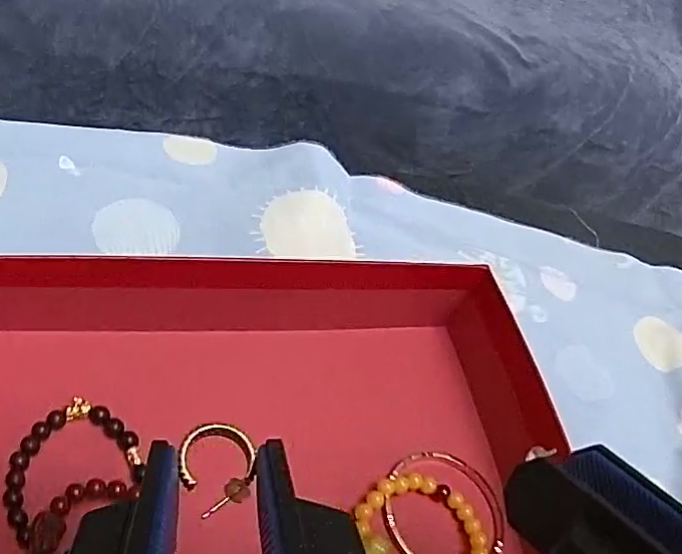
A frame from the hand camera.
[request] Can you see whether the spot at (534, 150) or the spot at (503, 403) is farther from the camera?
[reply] the spot at (534, 150)
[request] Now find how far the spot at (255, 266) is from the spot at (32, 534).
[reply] 0.138 m
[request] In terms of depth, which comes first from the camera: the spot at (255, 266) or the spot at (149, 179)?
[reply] the spot at (255, 266)
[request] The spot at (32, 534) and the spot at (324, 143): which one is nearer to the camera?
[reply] the spot at (32, 534)
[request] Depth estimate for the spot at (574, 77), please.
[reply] 0.851 m
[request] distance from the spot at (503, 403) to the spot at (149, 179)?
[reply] 0.226 m
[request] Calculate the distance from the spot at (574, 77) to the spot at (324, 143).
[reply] 0.398 m
